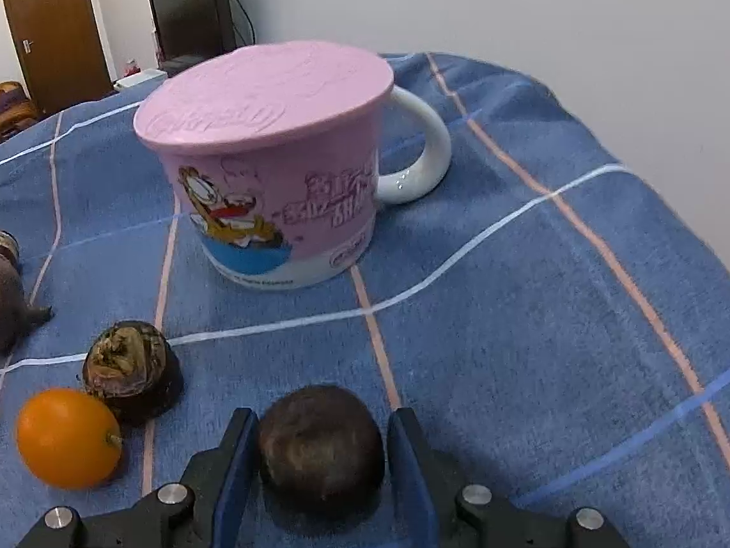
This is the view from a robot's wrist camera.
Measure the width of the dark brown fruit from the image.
roughly 1.3 inches
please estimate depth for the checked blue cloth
roughly 4.3 inches
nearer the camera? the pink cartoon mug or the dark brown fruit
the dark brown fruit
